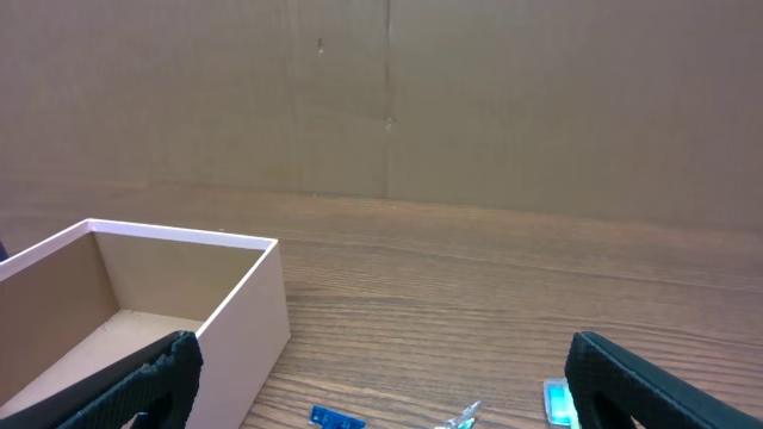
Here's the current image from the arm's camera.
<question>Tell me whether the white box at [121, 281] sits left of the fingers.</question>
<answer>Yes</answer>
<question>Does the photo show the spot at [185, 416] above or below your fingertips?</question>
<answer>In the photo, the spot at [185, 416] is below the fingertips.</answer>
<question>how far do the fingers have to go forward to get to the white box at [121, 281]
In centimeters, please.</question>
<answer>24.0 centimeters or so.</answer>
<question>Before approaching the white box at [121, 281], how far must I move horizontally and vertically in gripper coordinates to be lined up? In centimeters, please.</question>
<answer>You'd move 25.3 centimeters to the left and 14.6 centimeters down.</answer>
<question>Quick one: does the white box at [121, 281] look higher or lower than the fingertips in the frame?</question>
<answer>The white box at [121, 281] is higher in the frame.</answer>
